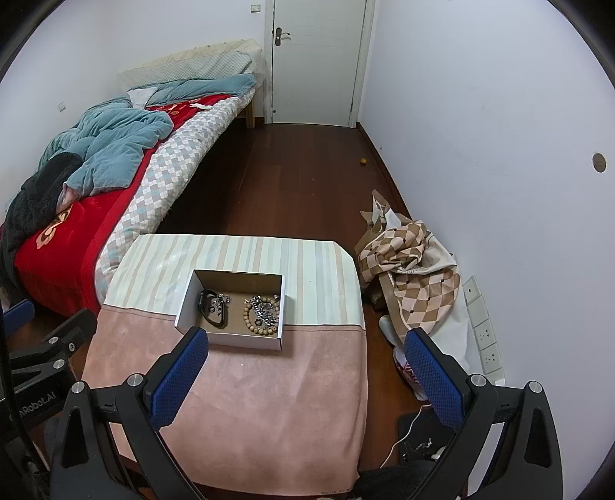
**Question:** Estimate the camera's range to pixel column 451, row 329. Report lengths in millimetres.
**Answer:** 713

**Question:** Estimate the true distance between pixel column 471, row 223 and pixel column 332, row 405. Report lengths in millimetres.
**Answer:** 775

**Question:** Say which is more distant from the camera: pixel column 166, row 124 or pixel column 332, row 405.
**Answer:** pixel column 166, row 124

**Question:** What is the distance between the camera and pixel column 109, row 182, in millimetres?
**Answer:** 574

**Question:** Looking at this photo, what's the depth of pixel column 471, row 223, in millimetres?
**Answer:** 714

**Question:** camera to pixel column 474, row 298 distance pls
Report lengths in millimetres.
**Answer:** 682

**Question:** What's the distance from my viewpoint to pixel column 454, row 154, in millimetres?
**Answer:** 770

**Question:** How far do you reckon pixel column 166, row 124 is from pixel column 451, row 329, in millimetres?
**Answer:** 1447

